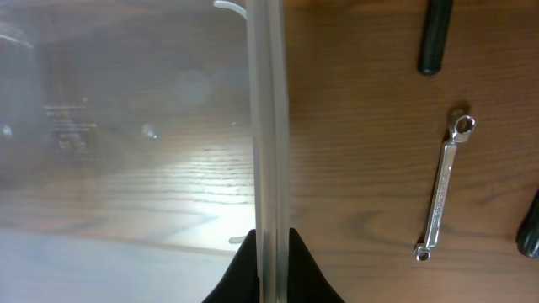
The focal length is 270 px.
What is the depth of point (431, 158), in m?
0.253
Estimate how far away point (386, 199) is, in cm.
26.9
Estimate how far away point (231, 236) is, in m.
0.282
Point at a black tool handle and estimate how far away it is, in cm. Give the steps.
Location: (434, 29)
Edges: (423, 34), (446, 39)
Apparent span = sqrt((446 - 423)^2 + (39 - 34)^2) = 24 px
True span ≈ 1.6 cm
Distance from the camera = focal length * true span / apparent span = 270 * 1.6 / 24 = 18.0 cm
